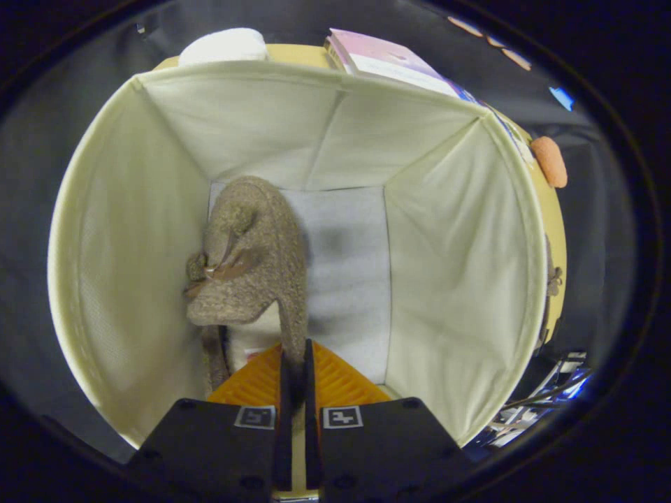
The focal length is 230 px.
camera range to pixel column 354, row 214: 23 cm
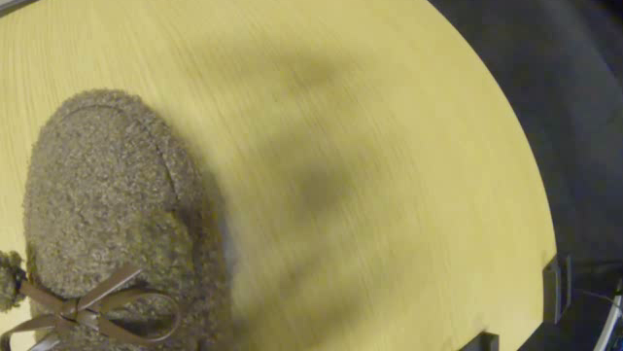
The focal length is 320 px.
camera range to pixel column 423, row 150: 24 cm
